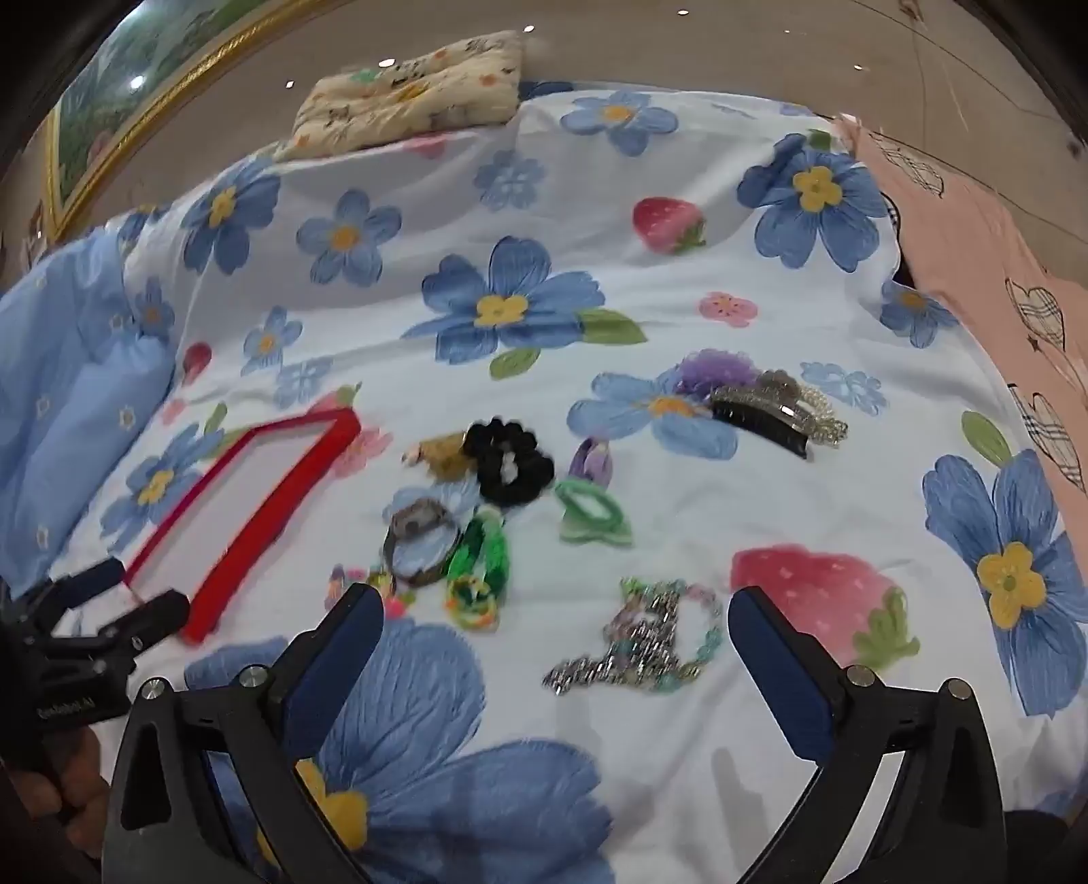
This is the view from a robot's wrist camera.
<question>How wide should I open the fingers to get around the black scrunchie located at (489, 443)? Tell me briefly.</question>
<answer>52 mm, roughly.</answer>
